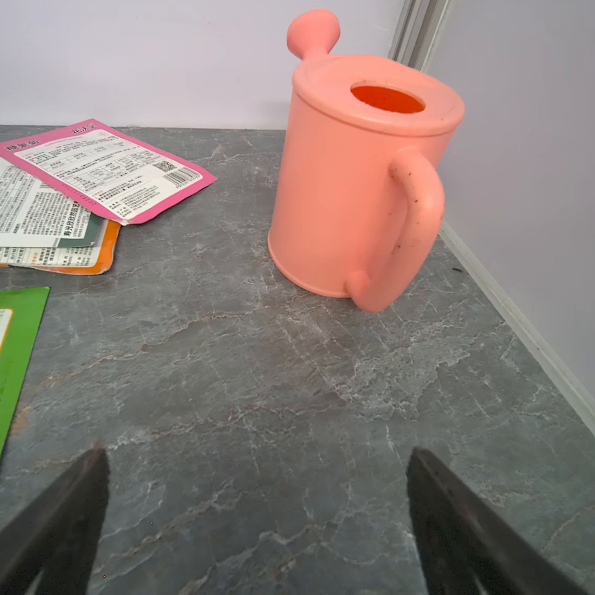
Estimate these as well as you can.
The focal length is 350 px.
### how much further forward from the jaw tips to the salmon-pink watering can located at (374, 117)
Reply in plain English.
Close to 12 centimeters.

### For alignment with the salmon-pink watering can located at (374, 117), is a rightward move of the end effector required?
Yes.

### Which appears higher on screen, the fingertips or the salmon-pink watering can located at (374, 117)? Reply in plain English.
The salmon-pink watering can located at (374, 117) is higher in the image.

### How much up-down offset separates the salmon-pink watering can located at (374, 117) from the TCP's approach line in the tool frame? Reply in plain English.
Estimate: 8 centimeters up.

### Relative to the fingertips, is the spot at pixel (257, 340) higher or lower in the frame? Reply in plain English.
In the frame, the spot at pixel (257, 340) appears higher than the fingertips.

